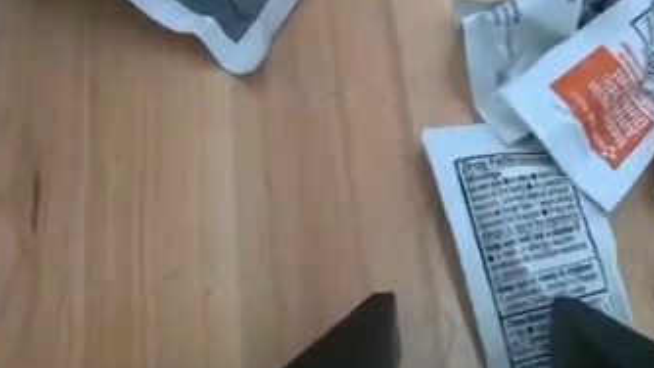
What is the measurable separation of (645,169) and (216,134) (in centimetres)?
8.4

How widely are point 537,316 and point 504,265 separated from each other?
0.011 m

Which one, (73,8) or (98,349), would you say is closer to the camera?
(98,349)

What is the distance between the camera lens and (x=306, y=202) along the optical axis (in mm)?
116

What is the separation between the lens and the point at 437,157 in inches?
4.63

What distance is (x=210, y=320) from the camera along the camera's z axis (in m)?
0.108

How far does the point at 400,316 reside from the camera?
0.358 feet

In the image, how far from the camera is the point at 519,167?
116 mm

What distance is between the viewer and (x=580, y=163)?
113 millimetres

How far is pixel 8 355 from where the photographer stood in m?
0.106

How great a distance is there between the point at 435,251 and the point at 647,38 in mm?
62

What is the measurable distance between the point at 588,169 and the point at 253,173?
62 mm

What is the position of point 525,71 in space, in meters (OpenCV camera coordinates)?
(0.038, -0.022, 0.118)

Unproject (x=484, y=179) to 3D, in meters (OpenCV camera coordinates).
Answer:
(0.029, -0.001, 0.115)

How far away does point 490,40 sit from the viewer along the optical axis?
121 millimetres

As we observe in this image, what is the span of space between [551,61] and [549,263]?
0.039 m

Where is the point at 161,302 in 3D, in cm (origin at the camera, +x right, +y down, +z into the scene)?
(-2.7, 2.0, 10.9)

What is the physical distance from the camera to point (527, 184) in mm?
114

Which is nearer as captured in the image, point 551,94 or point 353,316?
point 353,316

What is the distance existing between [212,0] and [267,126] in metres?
0.026

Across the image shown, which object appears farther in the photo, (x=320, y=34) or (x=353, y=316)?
(x=320, y=34)
